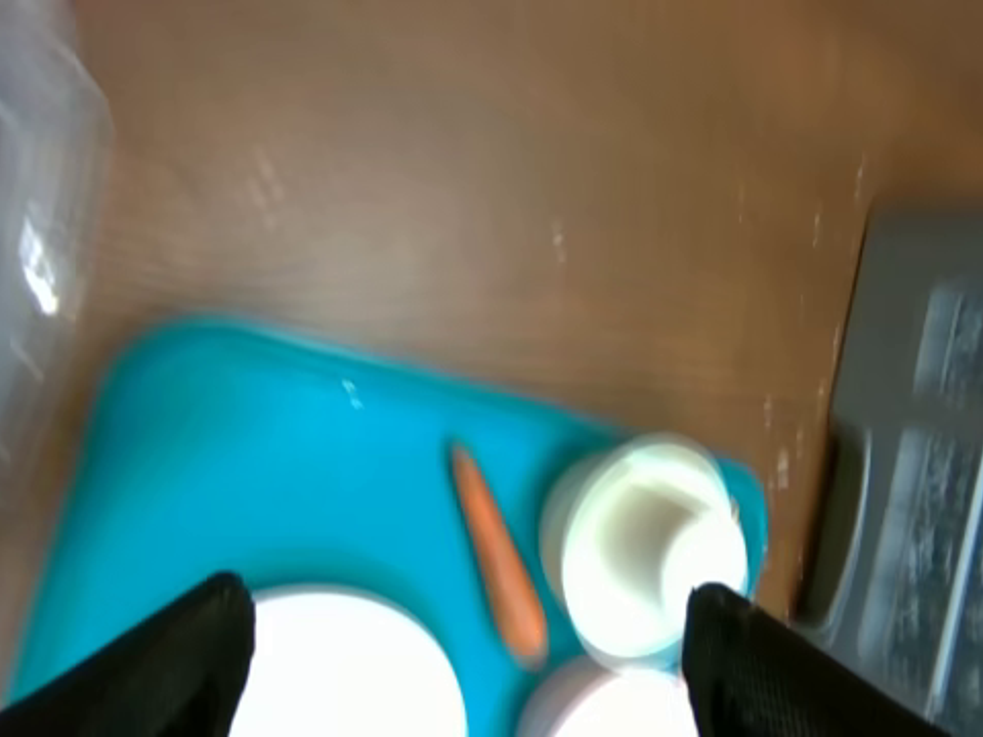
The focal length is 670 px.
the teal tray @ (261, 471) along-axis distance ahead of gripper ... 194 mm
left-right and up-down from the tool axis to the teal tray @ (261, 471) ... left: 100 mm / down: 112 mm
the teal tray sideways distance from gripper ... left: 100 mm
